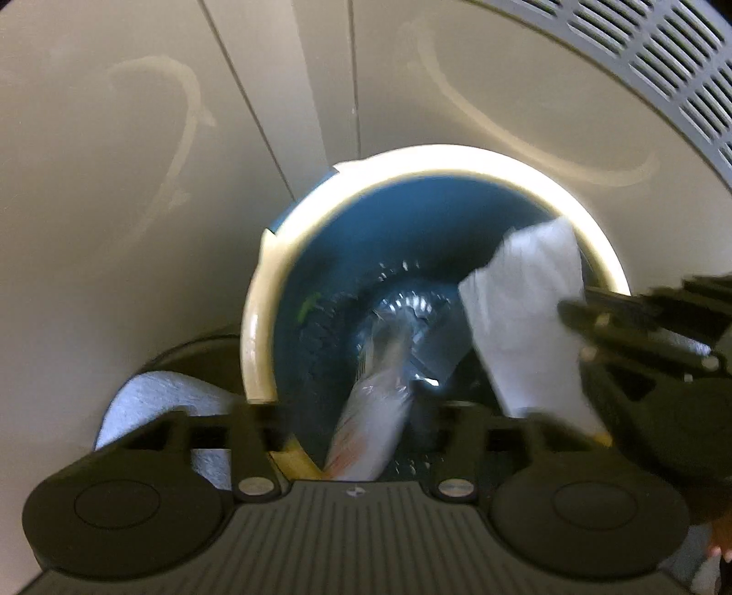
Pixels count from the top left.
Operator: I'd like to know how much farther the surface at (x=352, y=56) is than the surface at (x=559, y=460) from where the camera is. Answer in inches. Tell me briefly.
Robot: The extra depth of the surface at (x=352, y=56) over the surface at (x=559, y=460) is 5.7 inches.
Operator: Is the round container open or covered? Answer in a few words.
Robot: Open at the top.
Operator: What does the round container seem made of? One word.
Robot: Plastic
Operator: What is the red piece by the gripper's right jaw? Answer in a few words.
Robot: It's white, not red.
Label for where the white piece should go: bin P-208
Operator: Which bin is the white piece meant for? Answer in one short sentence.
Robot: The white piece should go in bin P-208.
